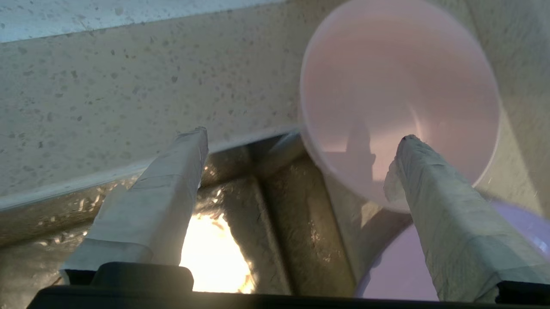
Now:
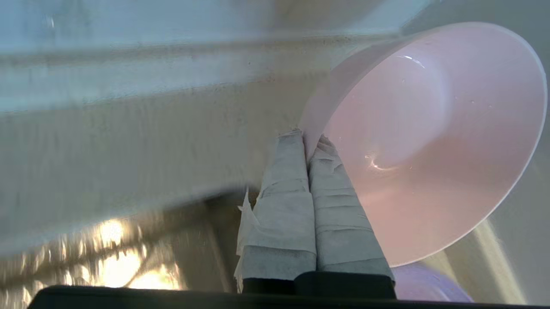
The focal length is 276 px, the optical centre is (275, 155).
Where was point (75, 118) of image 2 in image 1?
[96, 44]
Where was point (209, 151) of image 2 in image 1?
[252, 85]
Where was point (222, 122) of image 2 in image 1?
[267, 49]
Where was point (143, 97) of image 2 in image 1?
[170, 15]
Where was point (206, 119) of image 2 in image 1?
[247, 45]
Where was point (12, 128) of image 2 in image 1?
[29, 54]
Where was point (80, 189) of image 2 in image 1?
[109, 127]
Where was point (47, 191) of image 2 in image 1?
[74, 128]
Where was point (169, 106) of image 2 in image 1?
[203, 28]
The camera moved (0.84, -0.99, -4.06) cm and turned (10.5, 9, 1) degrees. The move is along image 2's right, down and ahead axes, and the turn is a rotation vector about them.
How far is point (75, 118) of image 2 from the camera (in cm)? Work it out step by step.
Same point in image 1: (96, 44)
Lens distortion: small
With the camera's turn undone = (96, 44) rotated by (-10.5, -9, -1) degrees = (38, 93)
Disparity in x = 38 − 75 = -37 px
Pixels from centre = 38 − 275 = -237 px
Depth = (focal length × move right − pixels from centre × move ahead) / disparity = (276 × 0.84 − (-237) × (-4.06)) / (-37) = (231.84 − 962.22) / (-37) = -730.38 / (-37) = 19.7 cm
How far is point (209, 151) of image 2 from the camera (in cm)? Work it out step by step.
Same point in image 1: (252, 85)
Lens distortion: small
With the camera's turn undone = (252, 85) rotated by (-10.5, -9, -1) degrees = (208, 137)
Disparity in y = 137 − 151 = -14 px
Pixels from centre = 137 − 155 = -18 px
Depth = (focal length × move down − pixels from centre × move ahead) / disparity = (276 × (-0.99) − (-18) × (-4.06)) / (-14) = (-273.24 − 73.08) / (-14) = -346.32 / (-14) = 24.7 cm
